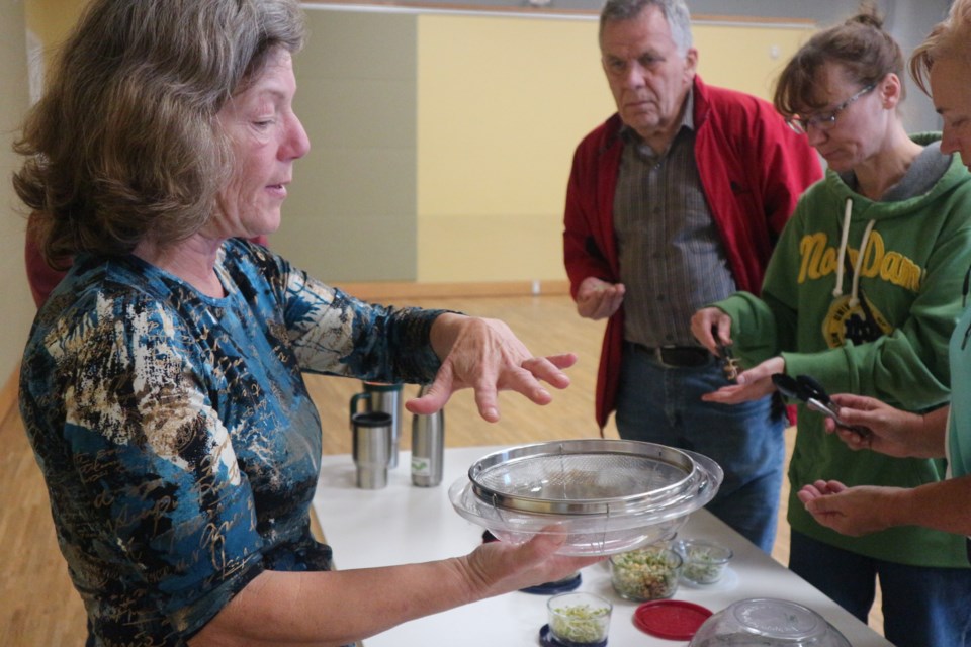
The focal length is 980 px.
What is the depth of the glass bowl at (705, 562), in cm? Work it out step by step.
Edge pixels: (680, 554), (732, 554)
Real size ≈ 9.2 cm
Size in pixels = 732 - 680 = 52 px
Distance = focal length × real size / size in pixels = 980 × 9.2 / 52 = 173.4 cm
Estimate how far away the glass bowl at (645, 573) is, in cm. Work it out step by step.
Edge pixels: (609, 572), (681, 572)
Real size ≈ 12.3 cm
Size in pixels = 681 - 609 = 72 px
Distance = focal length × real size / size in pixels = 980 × 12.3 / 72 = 167.4 cm
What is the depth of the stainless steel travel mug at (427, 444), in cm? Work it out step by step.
Edge pixels: (428, 414), (426, 487)
Real size ≈ 17.7 cm
Size in pixels = √((428 - 426)² + (487 - 414)²) = 73 px
Distance = focal length × real size / size in pixels = 980 × 17.7 / 73 = 237.6 cm
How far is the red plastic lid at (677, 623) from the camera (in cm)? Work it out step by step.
Edge pixels: (636, 607), (709, 617)
Real size ≈ 11.9 cm
Size in pixels = √((709 - 636)² + (617 - 607)²) = 74 px
Distance = focal length × real size / size in pixels = 980 × 11.9 / 74 = 157.6 cm
